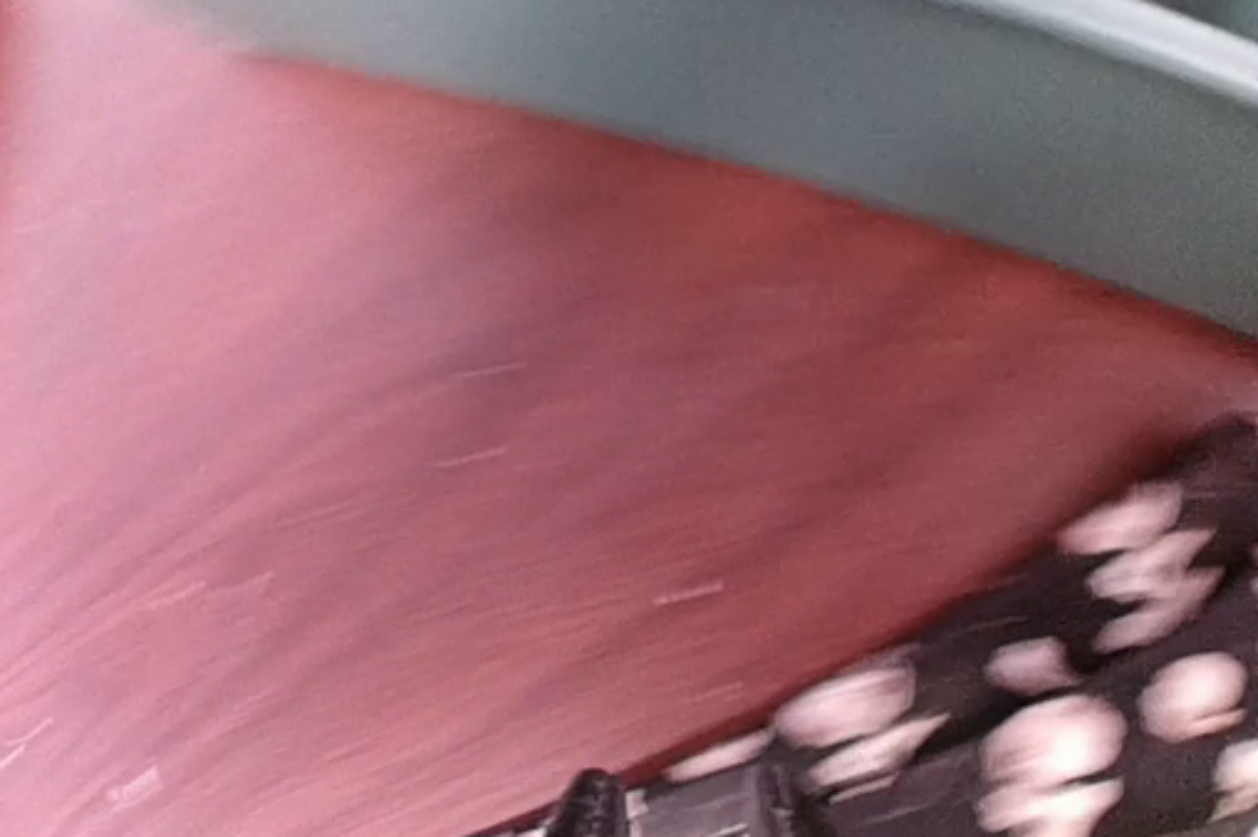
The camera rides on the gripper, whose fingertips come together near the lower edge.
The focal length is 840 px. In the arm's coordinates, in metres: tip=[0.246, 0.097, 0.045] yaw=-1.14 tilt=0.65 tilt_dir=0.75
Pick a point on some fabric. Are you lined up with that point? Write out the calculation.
Fabric: at (1125, 731)
Where the gripper would land if it went straight down: (741, 731)
Offset right in the image ≈ 0.061 m
Offset up in the image ≈ -0.001 m
Image right, in the arm's axes = (cos(yaw), sin(yaw)) = (cos(-1.14), sin(-1.14)) = (0.418, -0.909)
Image up, in the arm's axes = (-sin(yaw), cos(yaw)) = (0.909, 0.418)
Move = offset right × image right + offset up × image up = 0.061 × (0.418, -0.909) + (-0.001) × (0.909, 0.418) = (0.025, -0.056) m
Goal = tip + move = (0.246, 0.097) + (0.025, -0.056) = (0.271, 0.041) m
Distance to move = √(0.025² + (-0.056)²) = 0.061 m
Lined up (within 0.02 m)? 0.061 ≥ 0.02, so no
